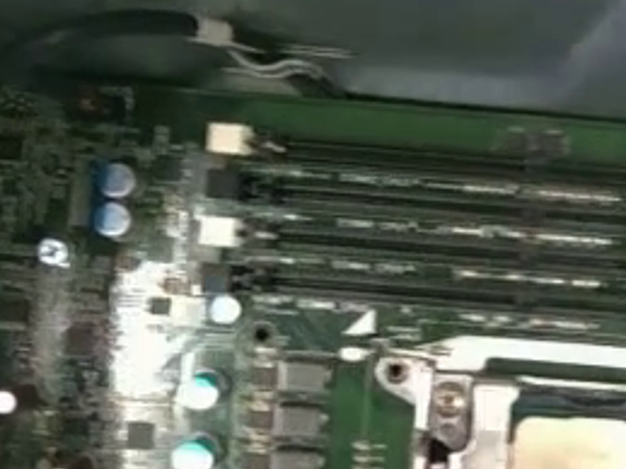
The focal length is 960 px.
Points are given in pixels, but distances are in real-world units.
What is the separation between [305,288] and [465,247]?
3.9 centimetres

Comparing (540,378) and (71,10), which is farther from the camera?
(540,378)

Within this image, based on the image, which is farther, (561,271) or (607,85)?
(561,271)

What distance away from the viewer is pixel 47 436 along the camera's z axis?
9.24 inches

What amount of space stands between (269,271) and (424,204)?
40 mm

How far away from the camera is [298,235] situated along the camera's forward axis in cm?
22.8

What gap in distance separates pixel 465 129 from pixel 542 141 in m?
0.019

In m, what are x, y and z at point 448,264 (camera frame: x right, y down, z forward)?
(0.033, 0.007, 0.227)

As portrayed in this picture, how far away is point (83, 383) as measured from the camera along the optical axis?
23.5cm

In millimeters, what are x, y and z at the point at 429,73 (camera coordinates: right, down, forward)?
(25, -35, 206)

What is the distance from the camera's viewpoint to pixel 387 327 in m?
0.229

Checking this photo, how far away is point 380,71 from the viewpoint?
0.686 ft

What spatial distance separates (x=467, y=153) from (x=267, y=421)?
80 mm

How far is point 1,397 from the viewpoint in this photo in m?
0.224

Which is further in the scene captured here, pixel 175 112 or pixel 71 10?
pixel 175 112

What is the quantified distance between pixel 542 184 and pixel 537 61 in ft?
0.160

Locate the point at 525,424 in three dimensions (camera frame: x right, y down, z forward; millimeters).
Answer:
(49, 44, 218)

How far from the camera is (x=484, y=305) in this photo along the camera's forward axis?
22.6 cm

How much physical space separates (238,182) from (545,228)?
0.073 m

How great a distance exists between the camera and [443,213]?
226 millimetres

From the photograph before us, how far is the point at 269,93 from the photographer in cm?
23.1
